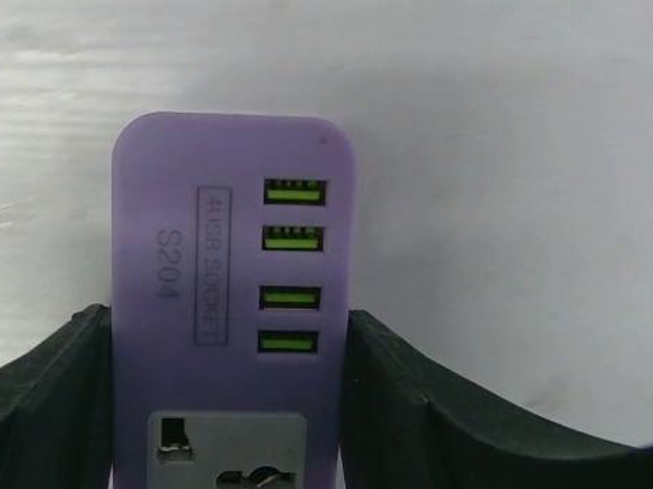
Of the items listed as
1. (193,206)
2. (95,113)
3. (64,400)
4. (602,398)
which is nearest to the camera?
(64,400)

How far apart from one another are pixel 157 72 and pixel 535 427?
11.1 cm

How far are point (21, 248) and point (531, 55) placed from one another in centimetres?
13.6

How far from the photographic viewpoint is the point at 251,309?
0.398 feet

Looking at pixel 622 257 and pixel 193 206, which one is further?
pixel 622 257

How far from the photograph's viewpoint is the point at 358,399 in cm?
11.7

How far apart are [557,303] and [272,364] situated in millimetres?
90

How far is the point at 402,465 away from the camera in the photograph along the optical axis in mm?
89

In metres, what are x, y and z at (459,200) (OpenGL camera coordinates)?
(0.033, 0.011, -0.165)

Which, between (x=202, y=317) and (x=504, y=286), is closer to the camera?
(x=202, y=317)

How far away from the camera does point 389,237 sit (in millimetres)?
162

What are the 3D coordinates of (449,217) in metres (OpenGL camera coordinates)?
(0.031, 0.007, -0.165)

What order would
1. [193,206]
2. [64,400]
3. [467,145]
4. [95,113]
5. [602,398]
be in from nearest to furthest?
[64,400]
[193,206]
[95,113]
[467,145]
[602,398]

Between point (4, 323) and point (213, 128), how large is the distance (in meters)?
0.08

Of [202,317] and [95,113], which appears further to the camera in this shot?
[95,113]

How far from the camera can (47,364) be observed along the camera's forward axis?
97mm

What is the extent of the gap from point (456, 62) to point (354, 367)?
0.272 ft

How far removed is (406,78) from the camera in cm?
15.6

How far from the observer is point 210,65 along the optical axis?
0.474 feet

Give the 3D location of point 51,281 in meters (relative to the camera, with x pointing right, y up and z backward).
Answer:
(-0.068, -0.009, -0.145)

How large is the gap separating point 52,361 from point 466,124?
0.11 metres

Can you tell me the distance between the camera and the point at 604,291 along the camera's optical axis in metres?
0.18

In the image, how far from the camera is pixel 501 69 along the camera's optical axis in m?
0.16
